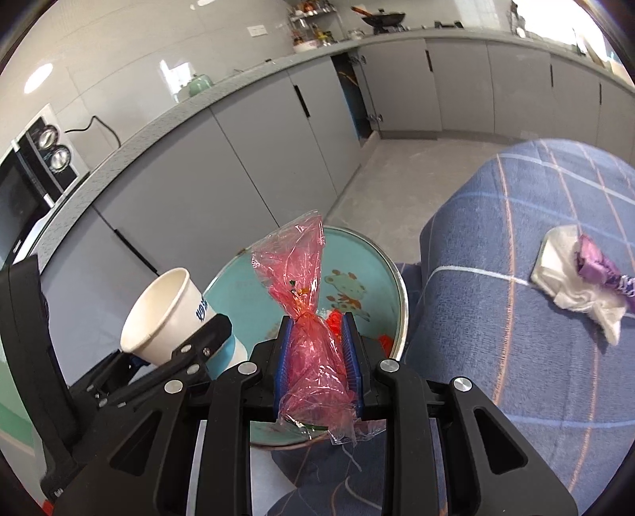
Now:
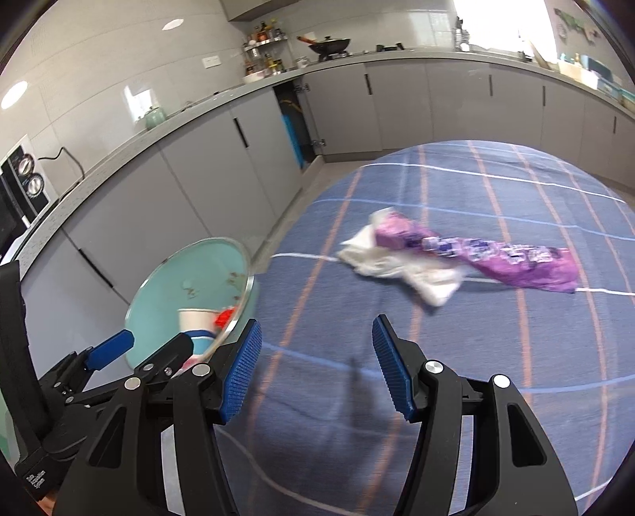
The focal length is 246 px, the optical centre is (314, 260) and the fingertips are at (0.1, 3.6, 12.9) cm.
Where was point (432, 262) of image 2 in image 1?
[612, 298]
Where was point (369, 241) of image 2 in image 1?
[562, 266]
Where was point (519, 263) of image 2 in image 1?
out of view
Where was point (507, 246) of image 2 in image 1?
out of view
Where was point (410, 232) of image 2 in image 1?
[601, 261]
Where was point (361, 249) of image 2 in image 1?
[560, 276]
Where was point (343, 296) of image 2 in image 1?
[545, 334]
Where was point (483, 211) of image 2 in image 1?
[615, 234]
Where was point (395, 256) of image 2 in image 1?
[592, 290]
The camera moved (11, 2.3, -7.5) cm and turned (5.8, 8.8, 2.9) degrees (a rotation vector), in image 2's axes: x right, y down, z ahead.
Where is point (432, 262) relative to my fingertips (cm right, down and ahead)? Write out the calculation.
In image 1: (612, 298)
Lens distortion: too large to triangulate
Depth by eye ~ 16.6 cm
Right of the camera ~ 8.7 cm
Down from the camera ~ 0.1 cm
From the fingertips = (right, down, depth) - fingertips = (8.7, 0.1, 16.6) - (0.1, 3.6, 12.9) = (8.6, -3.5, 3.7) cm
Between the fingers? no
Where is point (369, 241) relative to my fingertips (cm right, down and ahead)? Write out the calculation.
In image 1: (562, 266)
Lens distortion: too large to triangulate
Depth by eye ~ 20.5 cm
Right of the camera = (x - centre x) * depth / focal length = (369 - 314) * 20.5 / 246 = 4.6 cm
Down from the camera = (y - centre y) * depth / focal length = (241 - 260) * 20.5 / 246 = -1.6 cm
From the fingertips = (right, down, depth) - fingertips = (4.6, -1.6, 20.5) - (0.1, 3.6, 12.9) = (4.5, -5.2, 7.6) cm
Between the fingers? no
